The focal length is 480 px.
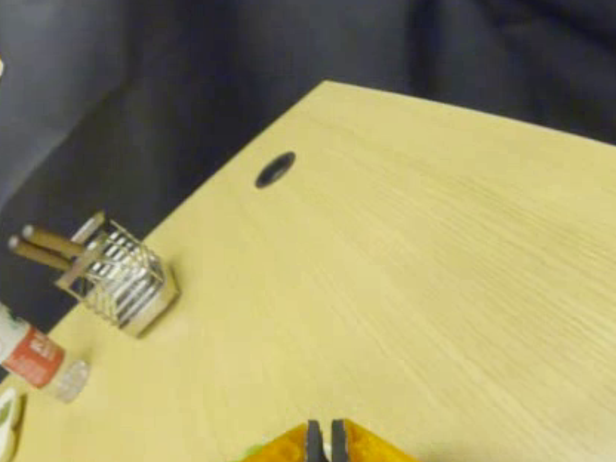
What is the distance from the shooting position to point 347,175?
41.2 centimetres

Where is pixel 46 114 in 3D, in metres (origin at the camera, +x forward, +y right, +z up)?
(0.670, -0.429, 0.209)

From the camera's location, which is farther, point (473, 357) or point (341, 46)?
point (341, 46)

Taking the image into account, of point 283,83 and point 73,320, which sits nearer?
point 73,320

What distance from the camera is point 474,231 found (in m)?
0.257

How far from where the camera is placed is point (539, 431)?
5.86 inches

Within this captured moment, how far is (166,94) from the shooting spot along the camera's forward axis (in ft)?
2.372

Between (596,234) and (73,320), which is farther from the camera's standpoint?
(73,320)

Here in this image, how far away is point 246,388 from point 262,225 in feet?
0.662

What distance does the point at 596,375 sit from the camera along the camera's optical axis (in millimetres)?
150

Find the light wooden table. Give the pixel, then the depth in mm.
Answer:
(541, 295), 196 mm

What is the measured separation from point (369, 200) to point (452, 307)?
14.7 centimetres

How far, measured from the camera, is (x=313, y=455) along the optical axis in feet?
0.392

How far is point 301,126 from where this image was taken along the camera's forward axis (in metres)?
0.604

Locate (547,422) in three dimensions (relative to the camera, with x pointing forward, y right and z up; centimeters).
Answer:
(15.0, 8.8, -8.5)

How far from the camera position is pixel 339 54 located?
0.777 metres

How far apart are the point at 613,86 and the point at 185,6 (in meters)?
0.709

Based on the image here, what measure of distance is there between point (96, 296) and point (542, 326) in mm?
398
